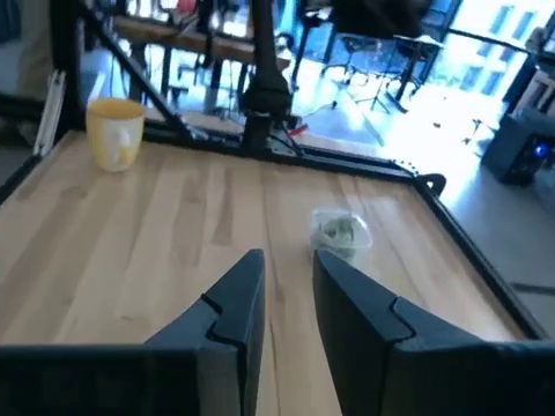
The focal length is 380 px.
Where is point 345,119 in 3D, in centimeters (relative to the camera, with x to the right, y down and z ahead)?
(63.9, -84.3, 361.9)

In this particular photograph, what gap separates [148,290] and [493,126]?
429.3cm

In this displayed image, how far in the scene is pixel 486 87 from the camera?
4243 mm

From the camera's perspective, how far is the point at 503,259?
224.7 cm

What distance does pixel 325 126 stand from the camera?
10.892 feet

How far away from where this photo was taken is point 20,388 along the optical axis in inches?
1.31

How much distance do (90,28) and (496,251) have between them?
2.409 m

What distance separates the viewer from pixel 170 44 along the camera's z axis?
1.532 meters

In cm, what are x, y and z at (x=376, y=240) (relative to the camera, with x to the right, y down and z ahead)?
(16.3, 5.5, 63.5)

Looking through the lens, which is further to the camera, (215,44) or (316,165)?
(215,44)

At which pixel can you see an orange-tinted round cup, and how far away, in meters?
[116,131], 0.561 meters

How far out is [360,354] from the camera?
7.6cm

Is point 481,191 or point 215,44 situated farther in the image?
point 481,191

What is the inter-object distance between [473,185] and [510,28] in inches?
85.67

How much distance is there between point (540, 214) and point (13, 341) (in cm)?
339.3

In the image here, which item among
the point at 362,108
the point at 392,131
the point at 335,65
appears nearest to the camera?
the point at 392,131

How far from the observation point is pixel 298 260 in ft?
1.795

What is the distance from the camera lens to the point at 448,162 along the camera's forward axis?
10.962 ft
